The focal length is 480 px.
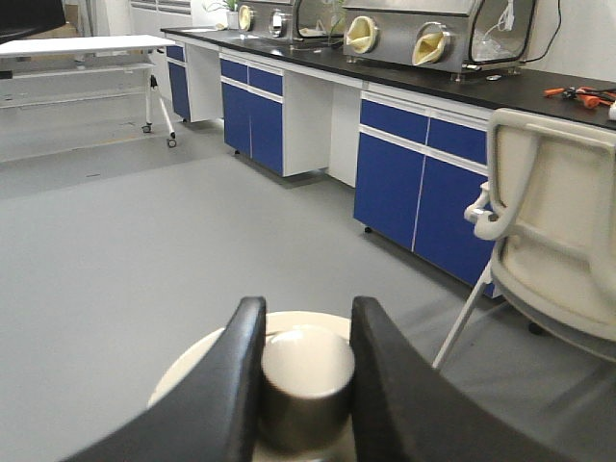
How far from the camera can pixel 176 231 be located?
231.5cm

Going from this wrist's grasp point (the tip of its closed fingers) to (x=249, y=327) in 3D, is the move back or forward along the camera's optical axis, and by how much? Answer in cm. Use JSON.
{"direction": "back", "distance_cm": 2.3}

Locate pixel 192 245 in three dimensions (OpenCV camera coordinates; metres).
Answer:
(-0.525, 0.149, 2.189)

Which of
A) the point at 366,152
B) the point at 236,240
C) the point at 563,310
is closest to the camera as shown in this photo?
the point at 563,310

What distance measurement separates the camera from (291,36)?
269.8 centimetres

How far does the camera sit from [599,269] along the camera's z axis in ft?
2.98

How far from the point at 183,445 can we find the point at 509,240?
122.4cm

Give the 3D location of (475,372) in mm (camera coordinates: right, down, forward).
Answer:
(542, 501, 1494)

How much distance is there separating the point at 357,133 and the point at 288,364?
258.5cm

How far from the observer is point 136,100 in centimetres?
373.8

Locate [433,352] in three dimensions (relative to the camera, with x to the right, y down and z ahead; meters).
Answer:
(0.428, 0.462, 1.567)

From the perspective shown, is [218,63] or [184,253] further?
[218,63]

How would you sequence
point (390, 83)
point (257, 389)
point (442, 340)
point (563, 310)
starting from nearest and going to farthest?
point (257, 389) < point (563, 310) < point (442, 340) < point (390, 83)

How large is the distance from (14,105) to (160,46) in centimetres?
104.5

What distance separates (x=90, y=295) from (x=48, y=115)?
2035 millimetres

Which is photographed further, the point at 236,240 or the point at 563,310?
the point at 236,240

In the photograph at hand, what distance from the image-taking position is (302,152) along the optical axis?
2.80 m

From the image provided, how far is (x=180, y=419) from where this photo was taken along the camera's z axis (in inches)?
2.65

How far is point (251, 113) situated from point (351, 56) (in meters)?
0.83

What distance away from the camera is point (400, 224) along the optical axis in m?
2.02

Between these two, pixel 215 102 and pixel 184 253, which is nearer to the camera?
pixel 184 253

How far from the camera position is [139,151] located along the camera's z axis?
3.45 metres

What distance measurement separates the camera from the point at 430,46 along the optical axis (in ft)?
6.06

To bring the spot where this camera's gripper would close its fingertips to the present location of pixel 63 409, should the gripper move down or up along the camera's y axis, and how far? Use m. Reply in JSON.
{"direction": "down", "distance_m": 0.520}

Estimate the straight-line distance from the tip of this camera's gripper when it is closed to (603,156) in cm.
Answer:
89.6

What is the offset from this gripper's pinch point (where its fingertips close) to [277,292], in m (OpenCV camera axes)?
(-0.108, 0.280, 1.742)

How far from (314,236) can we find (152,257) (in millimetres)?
753
